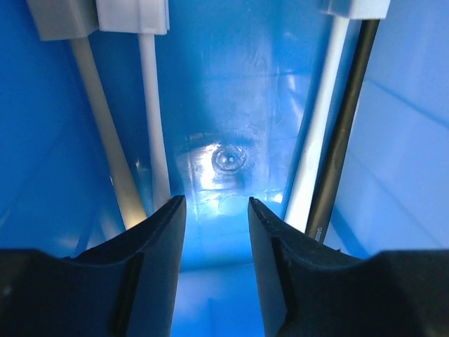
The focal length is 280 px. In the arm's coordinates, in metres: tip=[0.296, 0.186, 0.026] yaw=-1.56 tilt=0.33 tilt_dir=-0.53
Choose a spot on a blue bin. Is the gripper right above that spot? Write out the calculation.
Blue bin: at (240, 61)
Where the gripper would land: (214, 194)
Gap right in the image ≈ 0.012 m
Gap up in the image ≈ 0.073 m
Image right, in the arm's axes = (cos(yaw), sin(yaw)) = (cos(-1.56), sin(-1.56)) = (0.011, -1.000)
Image up, in the arm's axes = (-sin(yaw), cos(yaw)) = (1.000, 0.011)
Move = gap right × image right + gap up × image up = 0.012 × (0.011, -1.000) + 0.073 × (1.000, 0.011) = (0.073, -0.011) m
Target = tip + move = (0.296, 0.186) + (0.073, -0.011) = (0.369, 0.175) m
Distance to move = √(0.073² + (-0.011)²) = 0.074 m
Lined up (within 0.02 m)? 0.074 ≥ 0.02, so no
